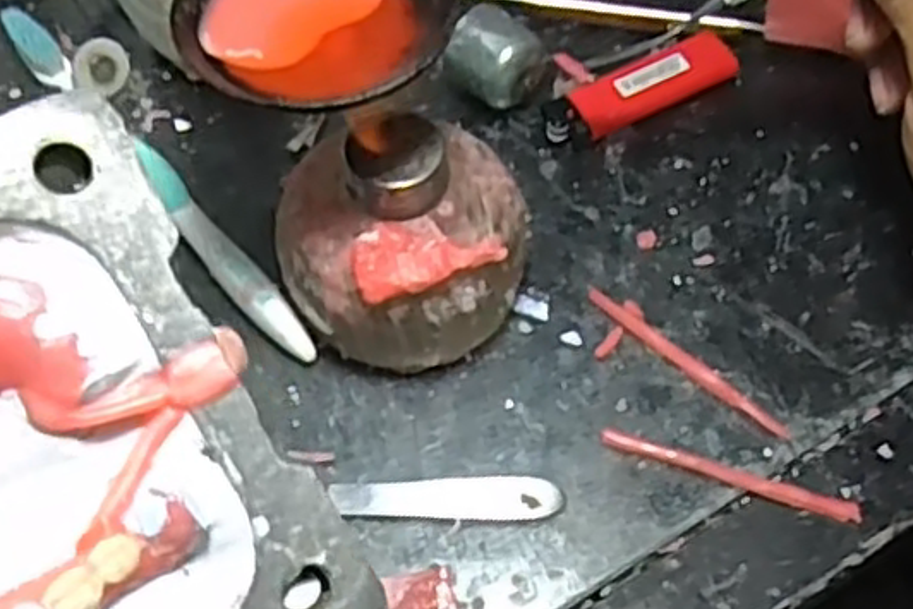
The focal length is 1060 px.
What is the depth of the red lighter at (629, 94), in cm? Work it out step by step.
Opposite edges: (543, 132), (731, 50)
Physical size ≈ 7.8 cm
Size in pixels = sqrt((731 - 543)^2 + (132 - 50)^2) = 205 px
Depth = focal length * physical size / size in pixels = 1060 * 7.8 / 205 = 40.3 cm
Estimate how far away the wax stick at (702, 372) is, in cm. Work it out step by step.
Opposite edges: (602, 341), (792, 437)
Physical size ≈ 6.9 cm
Size in pixels = sqrt((792 - 602)^2 + (437 - 341)^2) = 213 px
Depth = focal length * physical size / size in pixels = 1060 * 6.9 / 213 = 34.3 cm
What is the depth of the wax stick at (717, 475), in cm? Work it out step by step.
Opposite edges: (601, 439), (862, 517)
Physical size ≈ 8.3 cm
Size in pixels = sqrt((862 - 601)^2 + (517 - 439)^2) = 272 px
Depth = focal length * physical size / size in pixels = 1060 * 8.3 / 272 = 32.3 cm
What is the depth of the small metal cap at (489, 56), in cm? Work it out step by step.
Opposite edges: (454, 30), (541, 85)
Physical size ≈ 3.8 cm
Size in pixels = sqrt((541 - 454)^2 + (85 - 30)^2) = 103 px
Depth = focal length * physical size / size in pixels = 1060 * 3.8 / 103 = 39.1 cm
